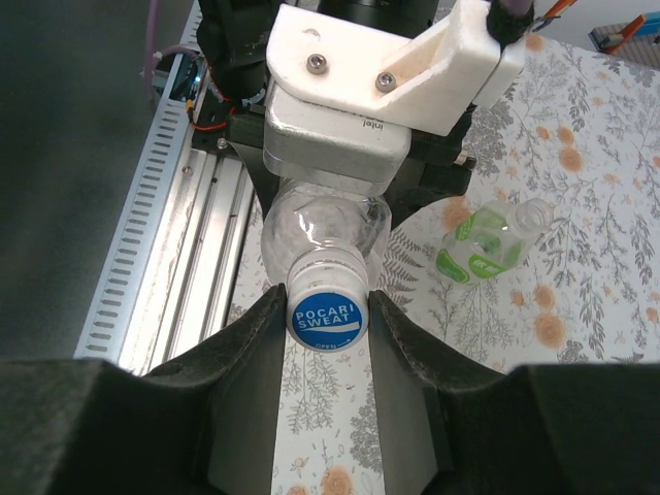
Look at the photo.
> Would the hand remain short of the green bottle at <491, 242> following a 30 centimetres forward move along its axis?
No
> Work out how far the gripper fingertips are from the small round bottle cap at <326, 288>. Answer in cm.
1.4
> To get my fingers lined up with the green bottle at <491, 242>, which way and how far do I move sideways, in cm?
right by 15.2
